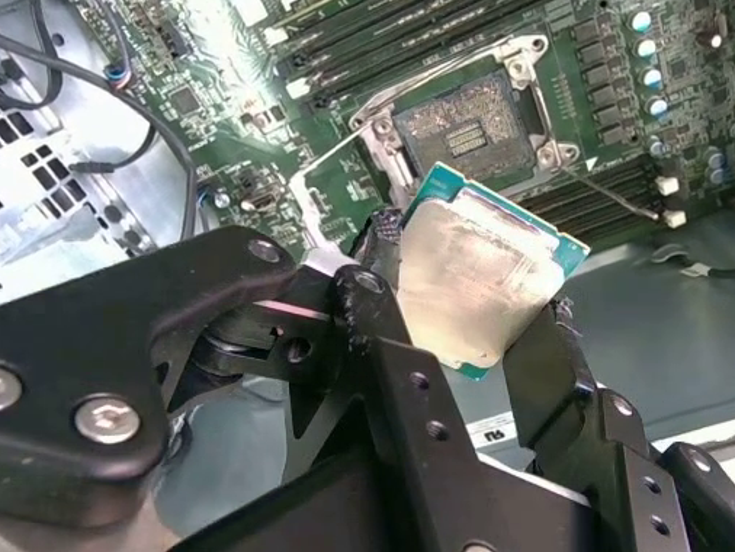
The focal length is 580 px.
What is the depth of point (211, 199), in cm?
31.4
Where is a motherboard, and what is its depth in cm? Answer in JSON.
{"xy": [317, 93], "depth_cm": 27.5}
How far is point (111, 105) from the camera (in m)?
0.30
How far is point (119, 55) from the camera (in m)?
0.27
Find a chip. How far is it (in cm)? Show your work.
Position in the image: (472, 130)
Endpoints: (412, 160), (519, 117)
Size in pixels = √((519 − 412)² + (160 − 117)²) = 115 px
True size ≈ 5.7 cm
Depth = focal length × true size / size in pixels = 580 × 5.7 / 115 = 28.7 cm
